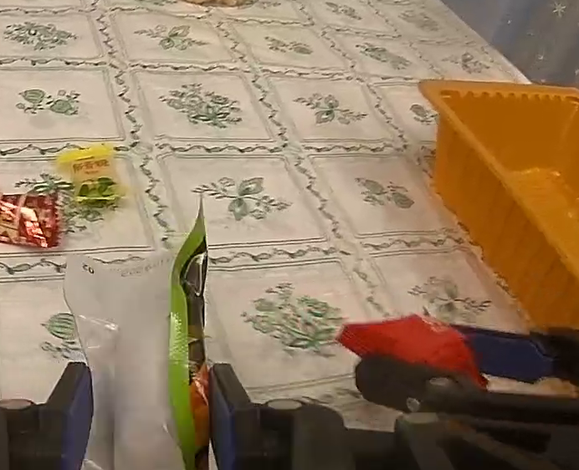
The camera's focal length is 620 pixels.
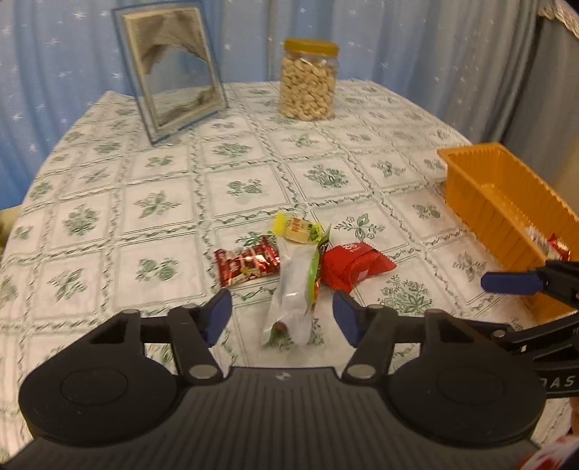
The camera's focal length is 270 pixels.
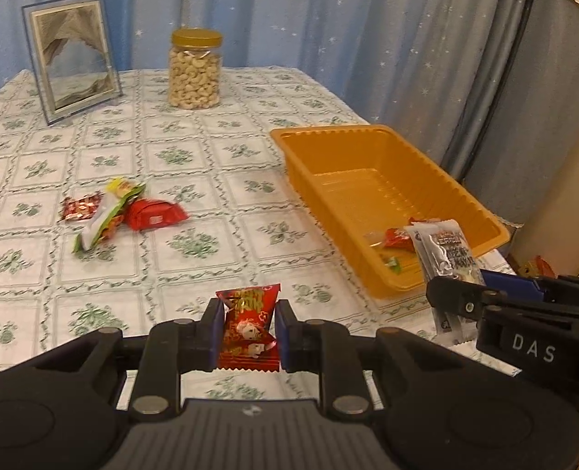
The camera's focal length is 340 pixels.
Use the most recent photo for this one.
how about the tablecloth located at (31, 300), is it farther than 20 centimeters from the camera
yep
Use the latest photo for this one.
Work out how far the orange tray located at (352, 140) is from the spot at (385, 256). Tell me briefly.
Estimated: 20.0 centimeters.
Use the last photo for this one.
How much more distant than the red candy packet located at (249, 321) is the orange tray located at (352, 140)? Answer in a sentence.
The orange tray located at (352, 140) is 34.4 centimeters farther back.
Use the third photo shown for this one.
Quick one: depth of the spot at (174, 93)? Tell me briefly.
Close to 55.6 centimeters.
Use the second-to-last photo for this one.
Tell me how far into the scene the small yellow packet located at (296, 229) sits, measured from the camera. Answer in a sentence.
It's roughly 23.6 centimeters from the lens.
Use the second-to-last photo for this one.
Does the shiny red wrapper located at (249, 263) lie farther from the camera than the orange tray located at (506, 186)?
nope
